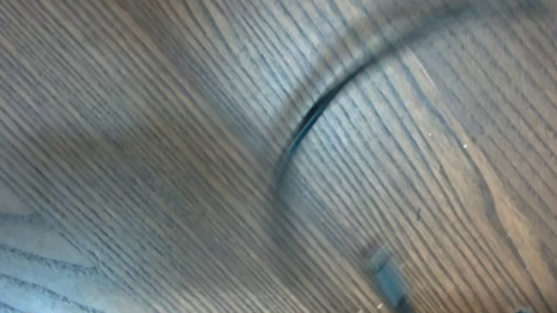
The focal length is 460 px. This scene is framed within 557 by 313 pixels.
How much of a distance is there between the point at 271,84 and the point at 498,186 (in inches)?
4.85

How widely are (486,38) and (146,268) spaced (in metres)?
0.18

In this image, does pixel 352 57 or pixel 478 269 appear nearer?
pixel 352 57

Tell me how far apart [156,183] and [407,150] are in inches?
4.46

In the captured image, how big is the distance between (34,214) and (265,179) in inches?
3.82

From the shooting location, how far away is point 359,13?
0.20 meters

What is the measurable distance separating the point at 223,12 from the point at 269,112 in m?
0.04

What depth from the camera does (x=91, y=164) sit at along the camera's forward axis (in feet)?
0.62

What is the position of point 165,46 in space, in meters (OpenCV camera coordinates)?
(-0.045, -0.044, 0.187)

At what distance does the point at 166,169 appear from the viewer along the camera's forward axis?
0.20 meters

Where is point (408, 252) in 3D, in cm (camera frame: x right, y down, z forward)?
(6.4, 4.7, 22.2)

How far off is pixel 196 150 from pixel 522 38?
157 millimetres

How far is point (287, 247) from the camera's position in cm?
21.0

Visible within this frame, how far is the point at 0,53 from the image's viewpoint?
17.6 cm

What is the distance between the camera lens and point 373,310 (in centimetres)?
22.4

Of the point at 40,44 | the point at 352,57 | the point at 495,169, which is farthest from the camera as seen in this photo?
the point at 495,169

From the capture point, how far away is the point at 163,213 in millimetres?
197

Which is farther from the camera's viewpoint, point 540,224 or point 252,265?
point 540,224

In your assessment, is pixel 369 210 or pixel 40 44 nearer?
pixel 40 44

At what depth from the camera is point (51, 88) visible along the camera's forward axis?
18.1 centimetres

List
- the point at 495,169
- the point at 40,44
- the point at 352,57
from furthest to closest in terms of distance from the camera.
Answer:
1. the point at 495,169
2. the point at 352,57
3. the point at 40,44

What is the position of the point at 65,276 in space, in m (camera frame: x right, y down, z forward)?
(-0.091, 0.052, 0.194)

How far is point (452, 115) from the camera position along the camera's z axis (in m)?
0.21
